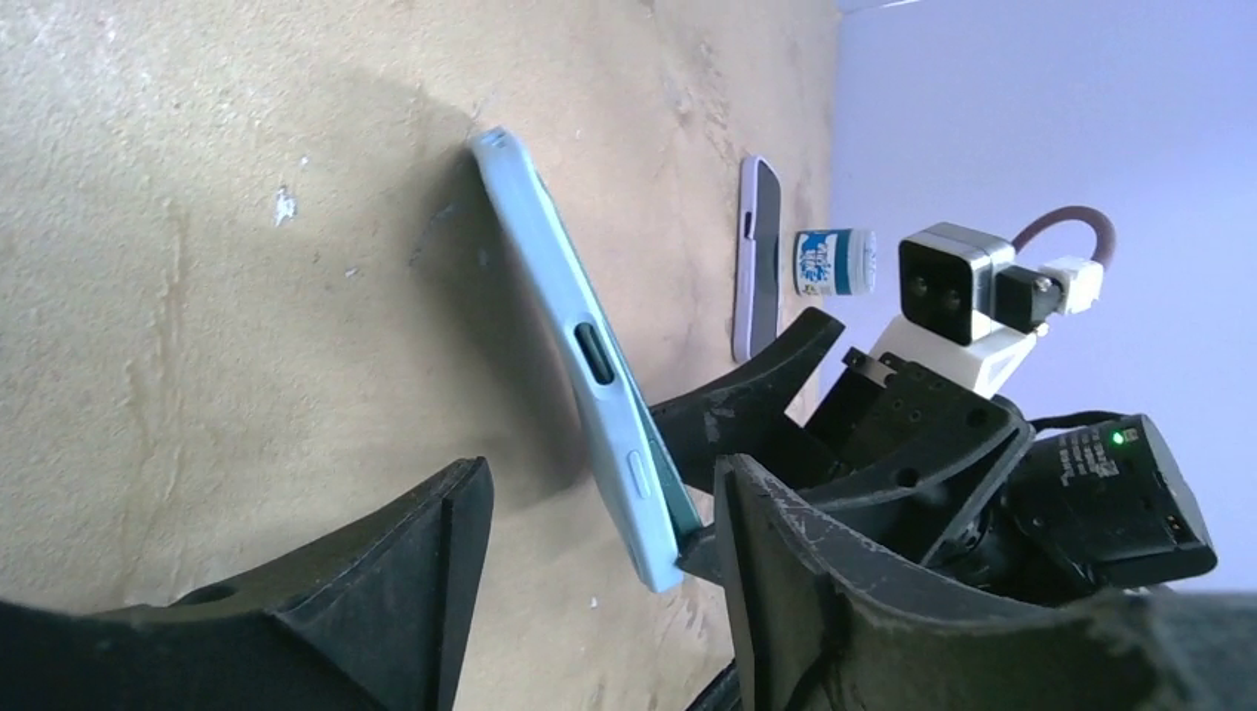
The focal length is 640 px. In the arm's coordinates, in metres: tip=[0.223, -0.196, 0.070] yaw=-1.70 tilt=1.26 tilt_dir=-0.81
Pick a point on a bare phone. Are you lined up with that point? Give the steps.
Bare phone: pixel (756, 296)
Going straight down, the gripper lands at: (394, 450)
Gap right in the image ≈ 0.316 m
Gap up in the image ≈ 0.074 m
Image right, in the arm's axes = (cos(yaw), sin(yaw)) = (cos(-1.70), sin(-1.70)) = (-0.129, -0.992)
Image up, in the arm's axes = (-sin(yaw), cos(yaw)) = (0.992, -0.129)
Move = gap right × image right + gap up × image up = 0.316 × (-0.129, -0.992) + 0.074 × (0.992, -0.129) = (0.033, -0.323) m
New position = tip + move = (0.223, -0.196) + (0.033, -0.323) = (0.256, -0.519) m
Length of the move = √(0.033² + (-0.323)²) = 0.325 m
Lined up (within 0.02 m)? 0.325 ≥ 0.02, so no
